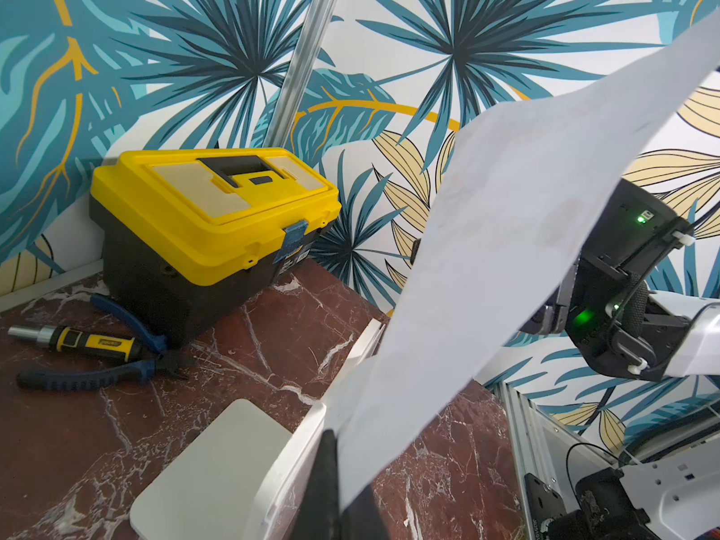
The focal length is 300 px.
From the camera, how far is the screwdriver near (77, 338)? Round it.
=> 30 cm
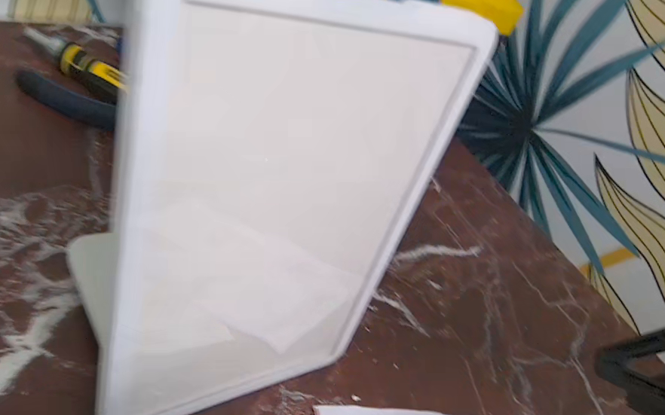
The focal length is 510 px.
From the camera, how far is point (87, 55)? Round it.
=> 42 cm
